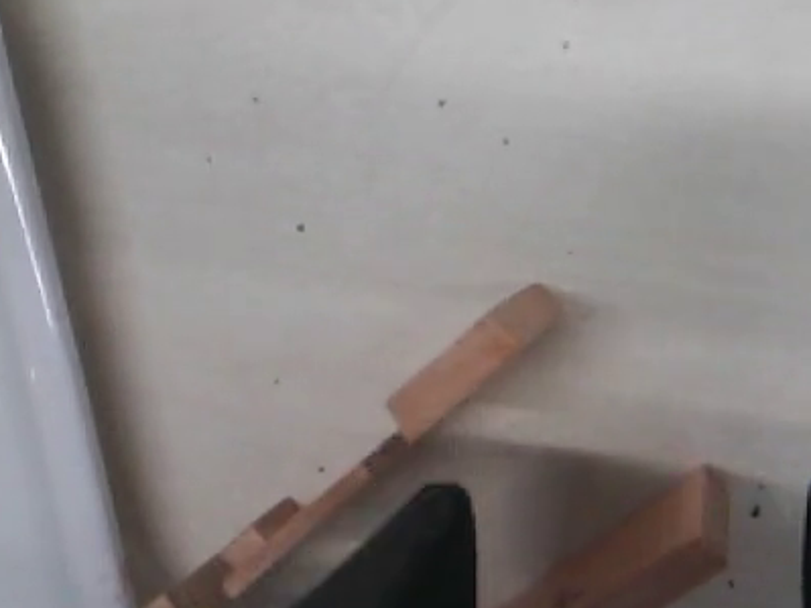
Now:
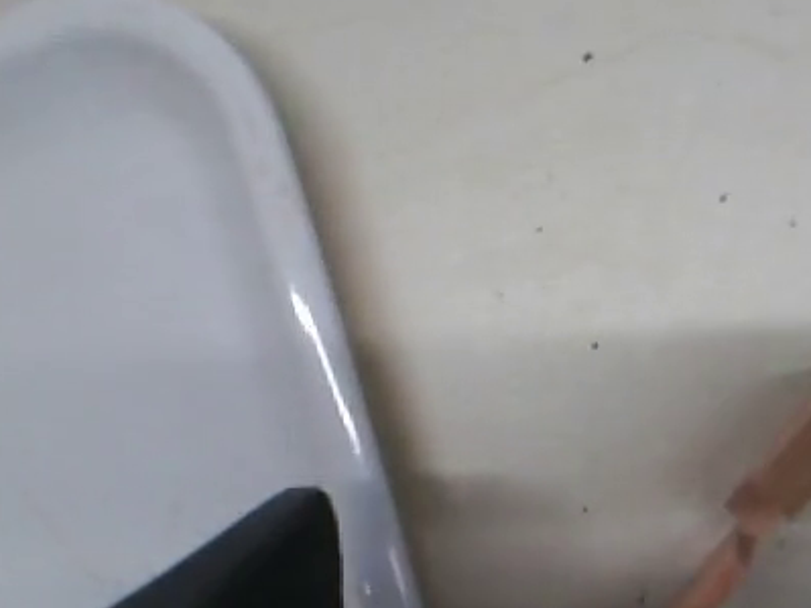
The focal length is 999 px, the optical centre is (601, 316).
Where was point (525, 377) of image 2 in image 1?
[229, 248]
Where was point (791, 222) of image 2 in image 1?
[505, 138]
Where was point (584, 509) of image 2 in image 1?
[275, 384]
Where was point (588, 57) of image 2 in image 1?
out of view
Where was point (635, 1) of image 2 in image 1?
out of view
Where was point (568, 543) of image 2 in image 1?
[256, 413]
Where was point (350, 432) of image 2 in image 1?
[40, 279]
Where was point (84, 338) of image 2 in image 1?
out of view
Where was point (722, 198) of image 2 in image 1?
[444, 100]
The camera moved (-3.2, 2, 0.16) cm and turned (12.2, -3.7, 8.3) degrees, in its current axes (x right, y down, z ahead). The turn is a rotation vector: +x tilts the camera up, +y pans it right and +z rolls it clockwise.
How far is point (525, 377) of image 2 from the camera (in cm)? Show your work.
Same point in image 1: (229, 248)
Lens distortion: small
Without the rotation = (229, 248) rotated by (-12.2, 3.7, -8.3) degrees = (306, 510)
Disparity in x = 306 - 525 = -219 px
Pixels from centre = 306 - 601 = -295 px
Depth = (focal length * move right - pixels from centre * move ahead) / disparity = (999 * (-3.2) - (-295) * 0.16) / (-219) = (-3196.8 - (-47.2)) / (-219) = -3149.6 / (-219) = 14.4 cm
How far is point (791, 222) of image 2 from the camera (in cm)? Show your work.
Same point in image 1: (505, 138)
Lens distortion: small
Without the rotation = (505, 138) rotated by (-12.2, 3.7, -8.3) degrees = (562, 363)
Disparity in x = 562 - 791 = -229 px
Pixels from centre = 562 - 601 = -39 px
Depth = (focal length * move right - pixels from centre * move ahead) / disparity = (999 * (-3.2) - (-39) * 0.16) / (-229) = (-3196.8 - (-6.24)) / (-229) = -3190.56 / (-229) = 13.9 cm
